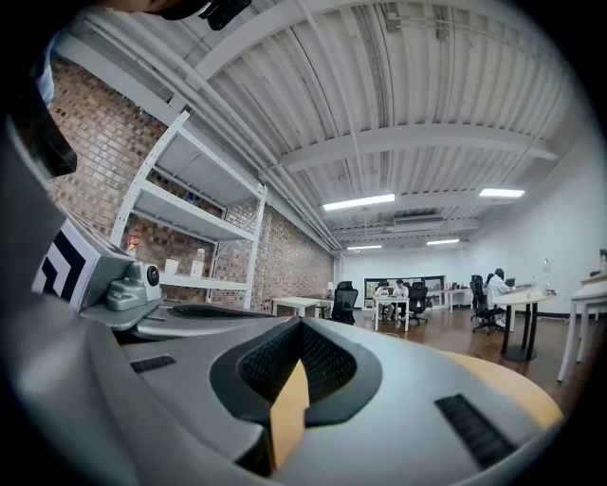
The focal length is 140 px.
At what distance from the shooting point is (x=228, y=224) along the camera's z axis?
0.911 m

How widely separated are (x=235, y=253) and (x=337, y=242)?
342.7cm

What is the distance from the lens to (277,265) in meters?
2.390

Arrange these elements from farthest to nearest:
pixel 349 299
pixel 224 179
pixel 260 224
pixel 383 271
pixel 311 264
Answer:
pixel 383 271 > pixel 311 264 > pixel 349 299 > pixel 260 224 > pixel 224 179

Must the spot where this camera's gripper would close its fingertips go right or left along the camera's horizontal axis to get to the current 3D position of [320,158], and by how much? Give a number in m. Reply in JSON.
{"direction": "right", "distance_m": 0.231}

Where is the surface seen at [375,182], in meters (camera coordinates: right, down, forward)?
(1.312, -1.070, 2.317)

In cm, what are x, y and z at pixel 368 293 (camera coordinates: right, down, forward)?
(226.7, 178.8, 450.7)

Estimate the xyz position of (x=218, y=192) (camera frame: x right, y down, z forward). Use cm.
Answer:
(-78.9, -46.7, 119.3)

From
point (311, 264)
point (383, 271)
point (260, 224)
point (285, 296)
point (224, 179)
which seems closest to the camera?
point (224, 179)

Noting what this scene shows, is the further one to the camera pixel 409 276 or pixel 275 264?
pixel 409 276

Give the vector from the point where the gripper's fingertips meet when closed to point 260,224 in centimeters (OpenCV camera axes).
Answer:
(-37.1, -20.9, 113.8)

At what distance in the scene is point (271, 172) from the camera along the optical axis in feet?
5.855

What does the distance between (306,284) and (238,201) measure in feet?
8.619

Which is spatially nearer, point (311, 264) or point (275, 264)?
point (275, 264)

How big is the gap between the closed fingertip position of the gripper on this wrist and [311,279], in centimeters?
371.5

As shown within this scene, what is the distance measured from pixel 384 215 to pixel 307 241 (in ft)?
6.930

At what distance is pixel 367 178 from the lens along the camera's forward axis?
2.258 meters

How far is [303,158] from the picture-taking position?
172.2 cm

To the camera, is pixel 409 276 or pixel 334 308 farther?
pixel 409 276

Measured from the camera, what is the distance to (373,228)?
377.8 centimetres

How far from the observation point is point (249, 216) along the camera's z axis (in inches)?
74.25

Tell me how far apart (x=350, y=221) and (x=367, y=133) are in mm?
2678

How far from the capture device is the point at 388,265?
4.191m

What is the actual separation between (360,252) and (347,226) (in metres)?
1.130

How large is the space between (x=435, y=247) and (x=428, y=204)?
7.994ft

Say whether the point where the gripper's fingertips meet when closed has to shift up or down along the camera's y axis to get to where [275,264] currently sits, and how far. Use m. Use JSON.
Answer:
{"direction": "down", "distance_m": 0.324}

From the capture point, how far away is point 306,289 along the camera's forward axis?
339.6cm
